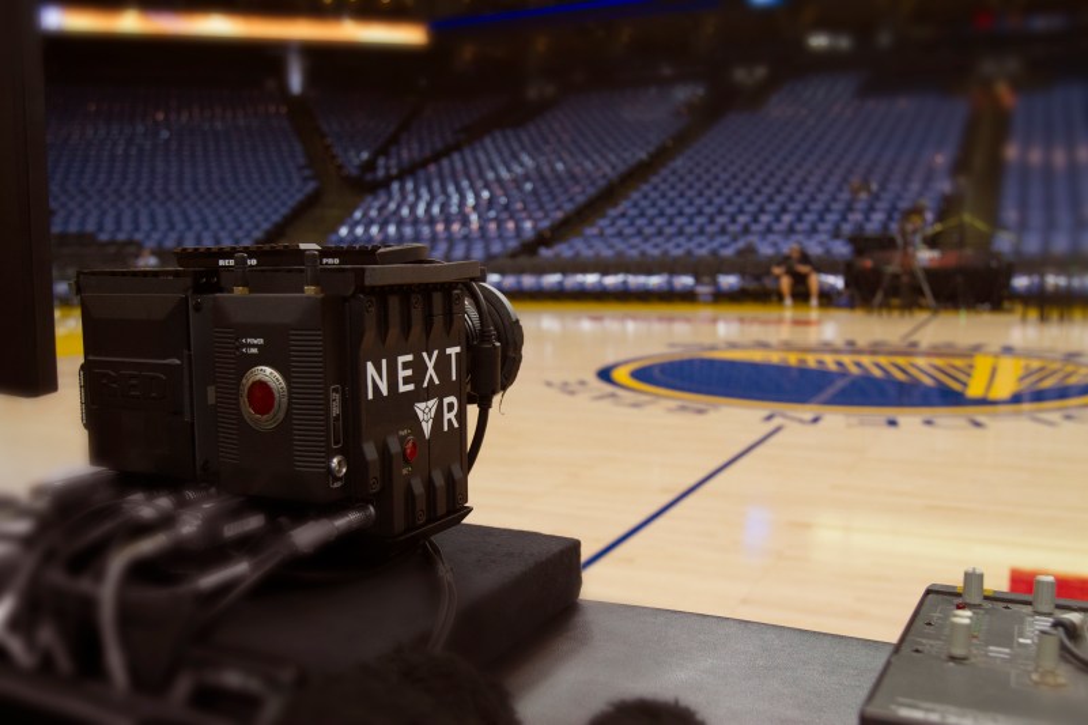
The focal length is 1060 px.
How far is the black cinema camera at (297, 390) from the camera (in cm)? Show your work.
Endpoints: (79, 379), (516, 379)
Actual size ≈ 18.8 cm
Size in pixels = 516 - 79 = 437 px
Distance from the camera = focal length * actual size / size in pixels = 1060 * 18.8 / 437 = 45.6 cm
